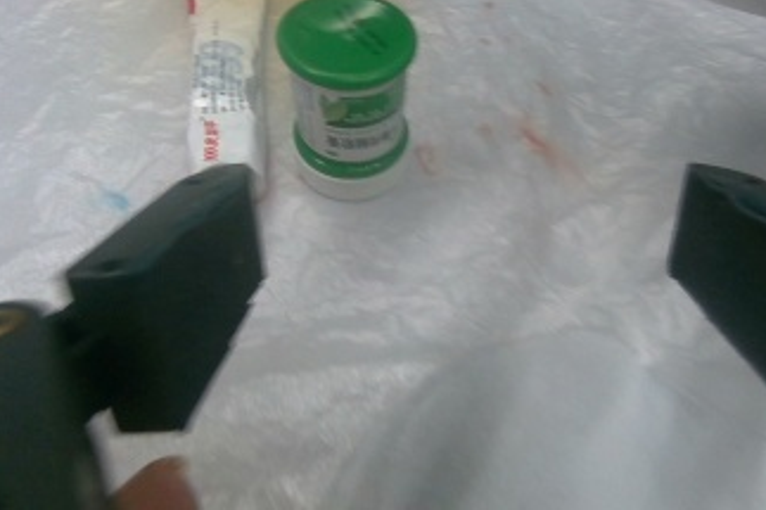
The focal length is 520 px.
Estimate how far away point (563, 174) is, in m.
0.20
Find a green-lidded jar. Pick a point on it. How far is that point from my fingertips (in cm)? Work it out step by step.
Where the fingertips would meet: pixel (464, 203), depth ≈ 10.8 cm
Green-lidded jar: pixel (345, 32), depth ≈ 14.6 cm
Ahead = object depth - fingertip depth = 14.6 - 10.8 = 3.8 cm
Right of the fingertips ≈ -3.2 cm
Down from the fingertips ≈ -5.0 cm
Total distance = sqrt(ahead^2 + right^2 + down^2) = sqrt(3.8^2 + (-3.2)^2 + (-5.0)^2) = 7.0 cm
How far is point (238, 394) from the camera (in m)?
0.14
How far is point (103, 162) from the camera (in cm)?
17.3
